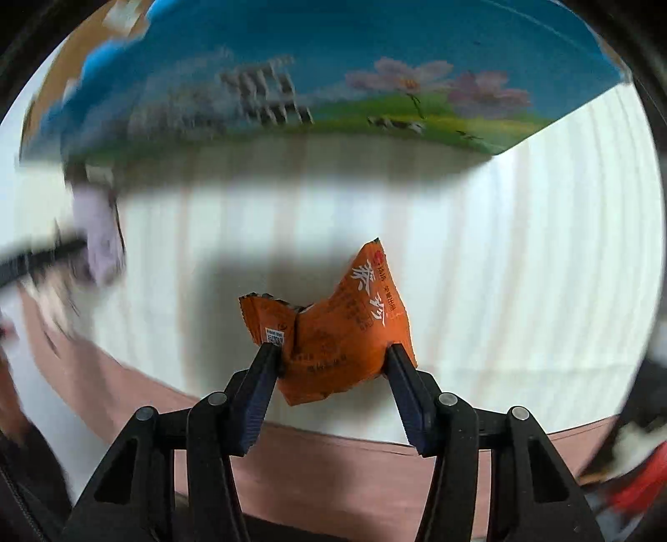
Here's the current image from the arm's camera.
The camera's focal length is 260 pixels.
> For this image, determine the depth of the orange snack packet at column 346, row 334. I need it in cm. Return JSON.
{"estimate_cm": 11}
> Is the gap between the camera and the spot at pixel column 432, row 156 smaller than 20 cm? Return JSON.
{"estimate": true}
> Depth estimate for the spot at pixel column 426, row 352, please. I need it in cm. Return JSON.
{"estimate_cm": 15}
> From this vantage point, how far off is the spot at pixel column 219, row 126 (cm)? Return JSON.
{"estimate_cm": 12}
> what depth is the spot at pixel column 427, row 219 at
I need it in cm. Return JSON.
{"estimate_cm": 14}
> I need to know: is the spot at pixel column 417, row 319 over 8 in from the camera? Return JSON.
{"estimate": false}
